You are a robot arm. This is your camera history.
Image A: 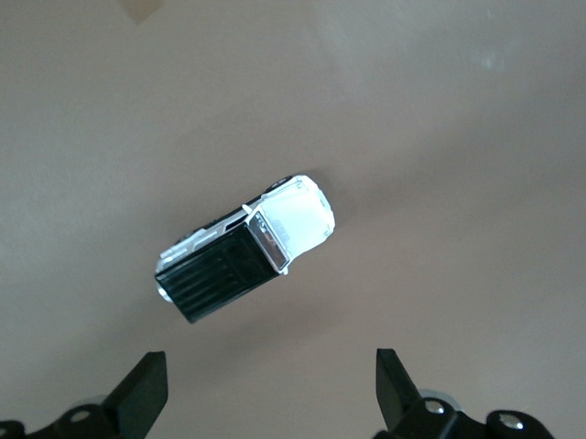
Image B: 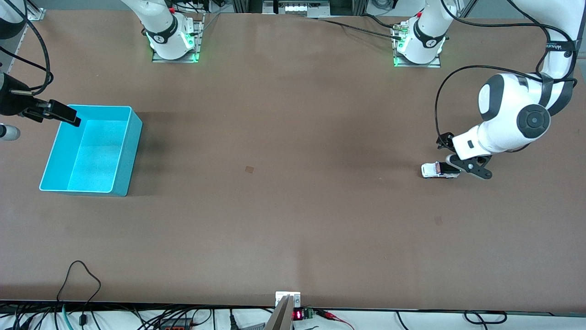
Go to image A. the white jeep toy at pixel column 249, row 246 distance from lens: 23.0 cm.
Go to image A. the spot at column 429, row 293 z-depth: 29.9 cm.
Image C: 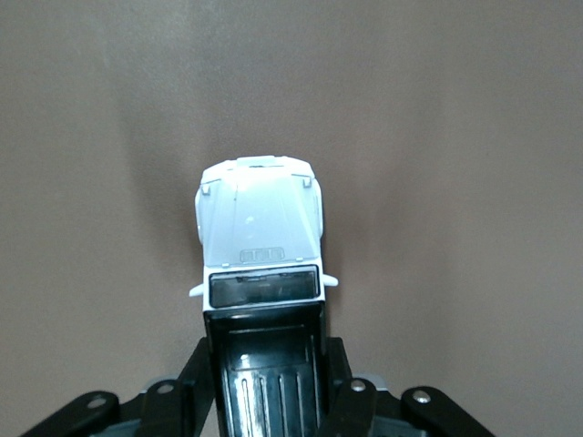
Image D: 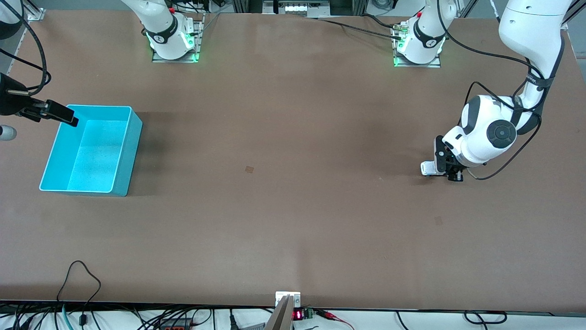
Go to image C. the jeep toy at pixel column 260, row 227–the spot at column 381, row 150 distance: 7.2 cm.
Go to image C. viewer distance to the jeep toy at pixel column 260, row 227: 13.2 cm.
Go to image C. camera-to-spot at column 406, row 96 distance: 16.2 cm.
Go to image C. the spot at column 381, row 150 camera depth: 16.6 cm.
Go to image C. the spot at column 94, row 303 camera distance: 16.8 cm.
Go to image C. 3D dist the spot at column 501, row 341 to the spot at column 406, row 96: 14.0 cm.
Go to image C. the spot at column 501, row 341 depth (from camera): 19.0 cm.
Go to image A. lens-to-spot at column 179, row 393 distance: 31.1 cm.
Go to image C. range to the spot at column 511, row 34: 16.0 cm.
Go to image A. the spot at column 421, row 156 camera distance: 26.6 cm.
